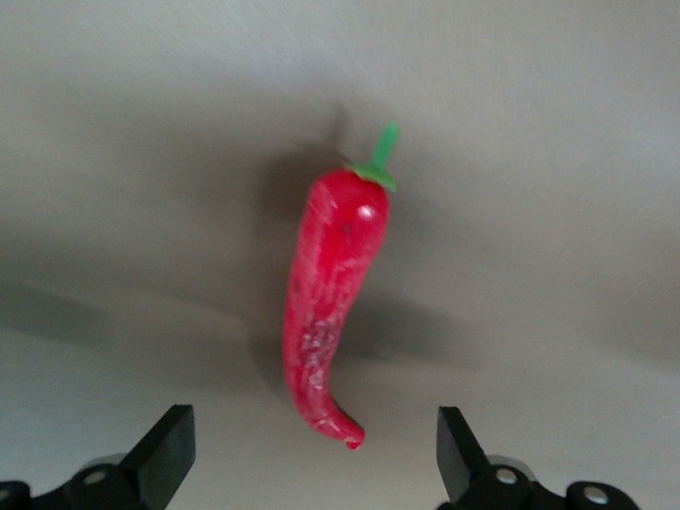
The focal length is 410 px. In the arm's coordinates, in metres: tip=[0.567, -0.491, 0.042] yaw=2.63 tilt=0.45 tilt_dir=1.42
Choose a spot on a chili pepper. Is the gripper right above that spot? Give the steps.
Chili pepper: at (345, 217)
Spot straight below the gripper: (311, 378)
Offset right in the picture ≈ 0.015 m
Offset up in the picture ≈ 0.077 m
Picture right, in the arm's axes = (cos(yaw), sin(yaw)) = (cos(2.63), sin(2.63)) = (-0.872, 0.490)
Picture up, in the arm's axes = (-sin(yaw), cos(yaw)) = (-0.490, -0.872)
Move = offset right · picture right + offset up · picture up = 0.015 · (-0.872, 0.490) + 0.077 · (-0.490, -0.872) = (-0.051, -0.060) m
Target = tip + move = (0.567, -0.491) + (-0.051, -0.060) = (0.516, -0.551) m
Distance to move = √((-0.051)² + (-0.060)²) = 0.079 m
Lined up (within 0.02 m)? 0.079 ≥ 0.02, so no
